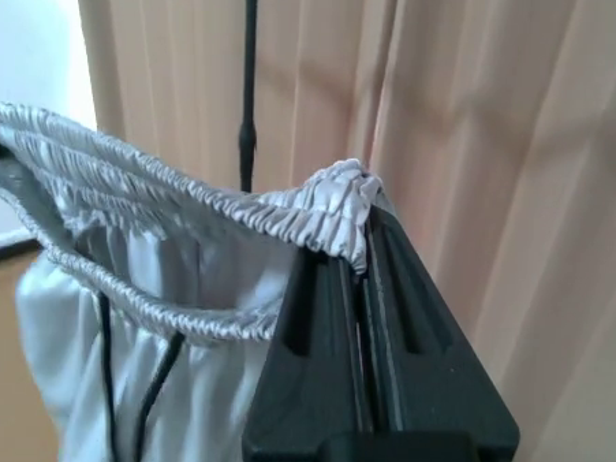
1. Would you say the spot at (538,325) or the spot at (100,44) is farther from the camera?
spot at (100,44)
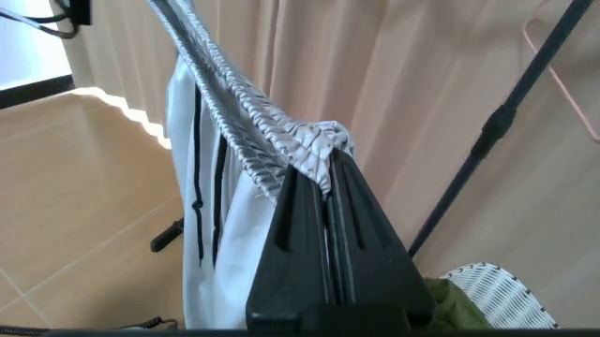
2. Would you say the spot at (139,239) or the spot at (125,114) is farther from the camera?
spot at (125,114)
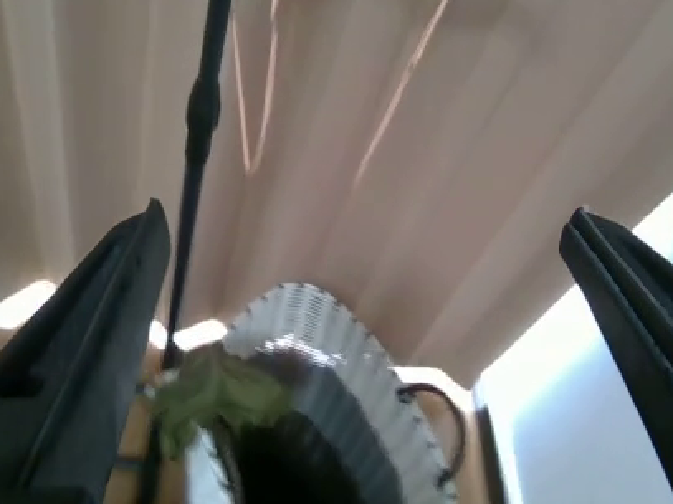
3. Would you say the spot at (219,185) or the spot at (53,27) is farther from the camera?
spot at (219,185)
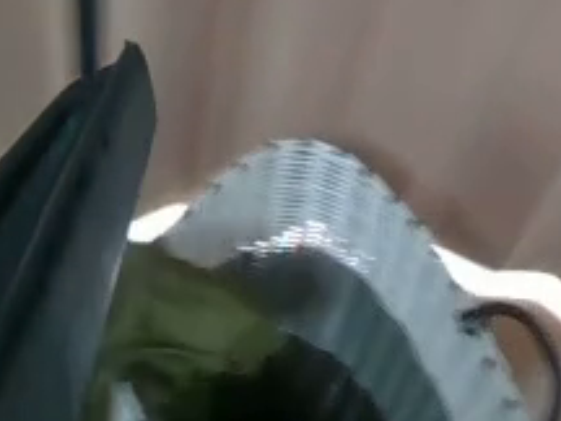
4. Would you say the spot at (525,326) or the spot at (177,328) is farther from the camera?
spot at (525,326)
